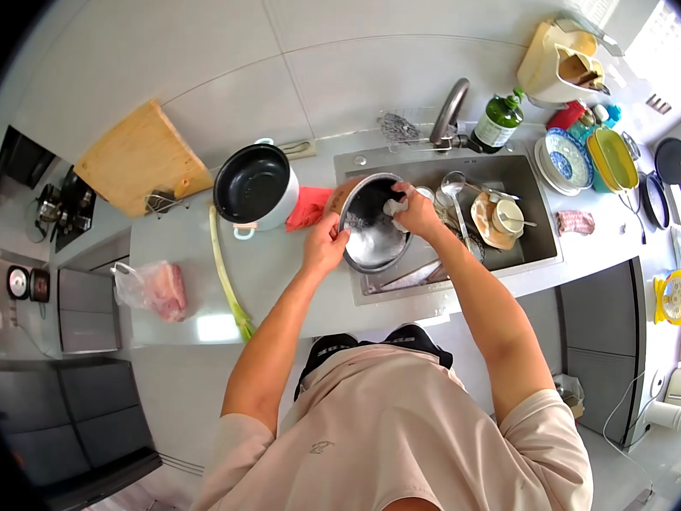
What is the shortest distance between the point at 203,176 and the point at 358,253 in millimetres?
509

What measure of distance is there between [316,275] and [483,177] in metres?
0.80

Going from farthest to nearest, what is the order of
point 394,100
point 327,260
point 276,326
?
1. point 394,100
2. point 327,260
3. point 276,326

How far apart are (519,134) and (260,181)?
907mm

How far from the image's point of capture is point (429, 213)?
47.7 cm

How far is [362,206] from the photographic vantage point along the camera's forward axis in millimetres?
651

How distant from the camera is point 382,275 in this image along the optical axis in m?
0.87

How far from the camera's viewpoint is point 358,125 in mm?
738

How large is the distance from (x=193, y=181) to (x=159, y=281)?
320mm

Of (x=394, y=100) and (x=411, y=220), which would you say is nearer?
(x=411, y=220)

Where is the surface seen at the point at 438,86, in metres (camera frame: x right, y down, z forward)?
(0.290, -0.523, 0.641)

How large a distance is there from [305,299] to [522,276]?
601 mm

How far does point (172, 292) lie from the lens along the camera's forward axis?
0.69m

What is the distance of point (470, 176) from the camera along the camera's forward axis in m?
0.88

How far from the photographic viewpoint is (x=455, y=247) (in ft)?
1.36

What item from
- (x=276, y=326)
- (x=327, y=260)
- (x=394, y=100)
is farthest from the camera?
(x=394, y=100)

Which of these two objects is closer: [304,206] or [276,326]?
[276,326]

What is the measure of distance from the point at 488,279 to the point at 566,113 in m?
0.81

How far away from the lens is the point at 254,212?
0.70 meters

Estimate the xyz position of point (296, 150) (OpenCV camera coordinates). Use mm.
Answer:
(-137, -316, 740)

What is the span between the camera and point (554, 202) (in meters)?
0.71

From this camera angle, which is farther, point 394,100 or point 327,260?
point 394,100

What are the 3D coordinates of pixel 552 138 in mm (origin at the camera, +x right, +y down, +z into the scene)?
(730, -418, 620)
